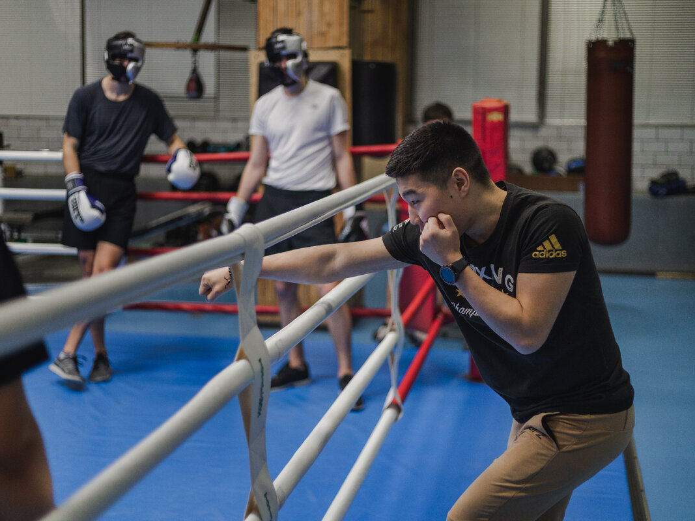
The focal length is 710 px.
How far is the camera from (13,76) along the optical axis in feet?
29.6

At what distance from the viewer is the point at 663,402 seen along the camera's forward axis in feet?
11.6

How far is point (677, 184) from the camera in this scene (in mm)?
7148

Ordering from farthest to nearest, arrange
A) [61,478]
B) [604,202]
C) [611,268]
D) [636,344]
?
[611,268] > [604,202] > [636,344] > [61,478]

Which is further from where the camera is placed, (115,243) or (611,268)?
(611,268)

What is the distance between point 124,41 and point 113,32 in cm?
602

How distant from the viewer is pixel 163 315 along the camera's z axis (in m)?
5.20

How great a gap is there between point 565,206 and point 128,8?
29.5 feet

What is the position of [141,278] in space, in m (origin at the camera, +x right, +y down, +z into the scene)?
(-0.24, 0.02, 0.83)

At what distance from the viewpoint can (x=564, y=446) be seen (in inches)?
57.2

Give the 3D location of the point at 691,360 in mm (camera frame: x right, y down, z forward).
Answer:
(2028, 590, 4208)

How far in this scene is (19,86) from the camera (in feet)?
29.8

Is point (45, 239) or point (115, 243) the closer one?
point (115, 243)

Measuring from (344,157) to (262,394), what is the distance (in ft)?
8.61

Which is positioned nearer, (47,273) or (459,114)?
(47,273)

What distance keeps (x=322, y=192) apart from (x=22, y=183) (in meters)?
6.19

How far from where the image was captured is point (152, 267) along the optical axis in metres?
0.86

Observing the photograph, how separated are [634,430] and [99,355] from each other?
8.70 ft

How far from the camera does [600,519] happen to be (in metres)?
2.33

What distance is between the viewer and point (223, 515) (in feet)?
7.58

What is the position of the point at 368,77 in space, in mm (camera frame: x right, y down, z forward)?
(135, -1183, 4605)

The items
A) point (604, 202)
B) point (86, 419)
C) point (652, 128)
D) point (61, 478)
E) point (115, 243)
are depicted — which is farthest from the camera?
point (652, 128)

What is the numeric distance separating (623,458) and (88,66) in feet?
28.0
